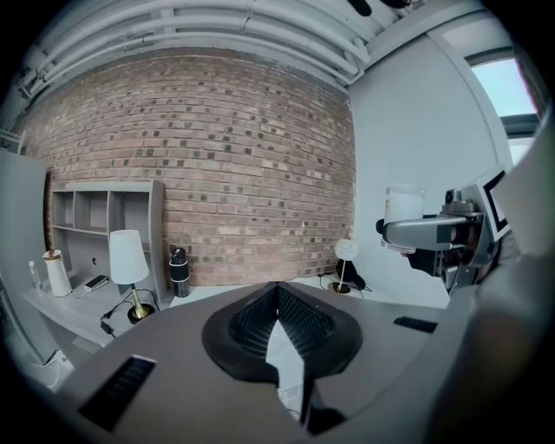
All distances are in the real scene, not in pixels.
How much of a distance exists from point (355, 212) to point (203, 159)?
120.1cm

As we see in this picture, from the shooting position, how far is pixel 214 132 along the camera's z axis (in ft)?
2.04

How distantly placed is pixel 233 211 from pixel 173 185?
356 mm

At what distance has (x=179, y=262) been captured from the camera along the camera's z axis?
1.689 ft

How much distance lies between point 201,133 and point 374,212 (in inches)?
51.18

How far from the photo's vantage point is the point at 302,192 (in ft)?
2.79

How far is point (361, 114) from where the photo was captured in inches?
36.85

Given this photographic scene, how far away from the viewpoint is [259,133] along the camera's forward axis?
0.72m

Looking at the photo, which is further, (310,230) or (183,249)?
(310,230)

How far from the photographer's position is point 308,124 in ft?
2.75

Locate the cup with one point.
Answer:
(404,205)

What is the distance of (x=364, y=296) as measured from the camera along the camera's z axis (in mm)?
672

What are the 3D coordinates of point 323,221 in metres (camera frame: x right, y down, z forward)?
(0.344, 0.009, 0.938)

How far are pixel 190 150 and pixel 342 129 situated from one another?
121.0 cm

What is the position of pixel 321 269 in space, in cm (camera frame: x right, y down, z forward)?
(34.5, 38.4, 96.7)

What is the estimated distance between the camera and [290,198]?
824mm

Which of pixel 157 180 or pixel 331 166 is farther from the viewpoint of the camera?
pixel 331 166

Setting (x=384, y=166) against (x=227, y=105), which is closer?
(x=227, y=105)
